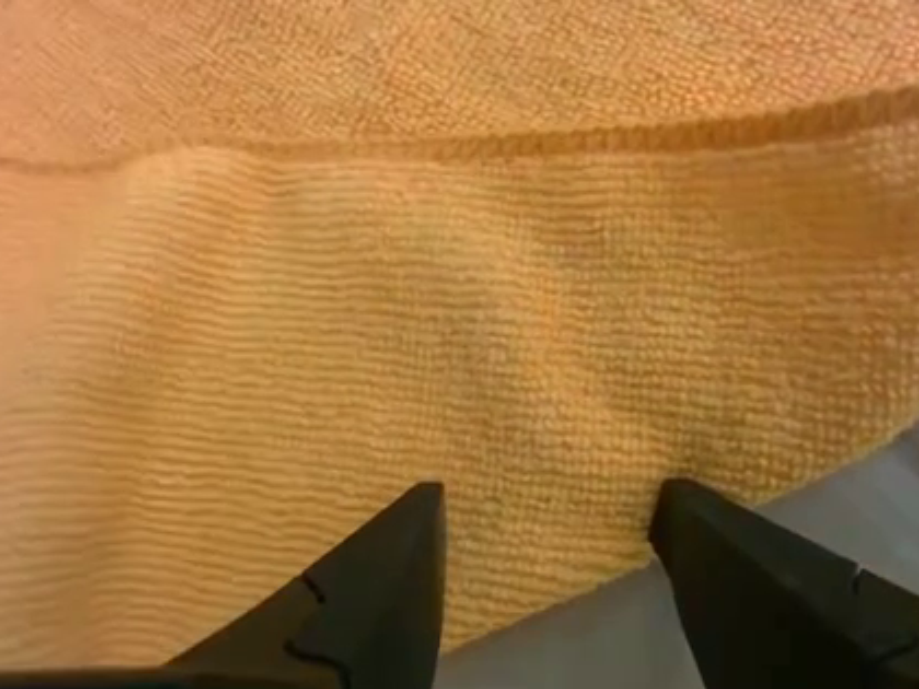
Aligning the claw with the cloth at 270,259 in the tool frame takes 5.2 cm left and 3.4 cm up.
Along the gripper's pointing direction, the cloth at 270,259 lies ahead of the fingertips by 2.9 cm.
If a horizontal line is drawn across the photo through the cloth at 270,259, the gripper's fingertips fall below it.
